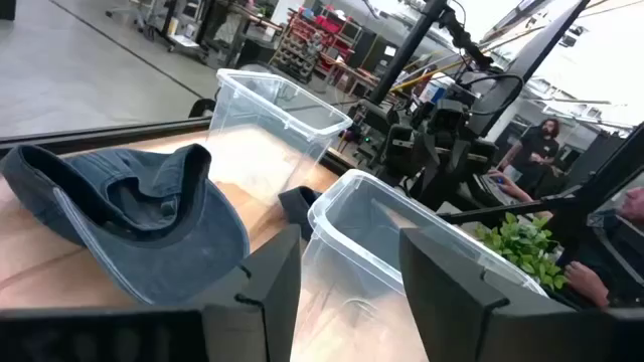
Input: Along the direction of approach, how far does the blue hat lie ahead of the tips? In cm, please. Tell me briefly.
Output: About 25.3 centimeters along the axis.
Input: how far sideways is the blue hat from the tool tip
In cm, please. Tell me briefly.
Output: Roughly 23.8 centimeters left for the blue hat.
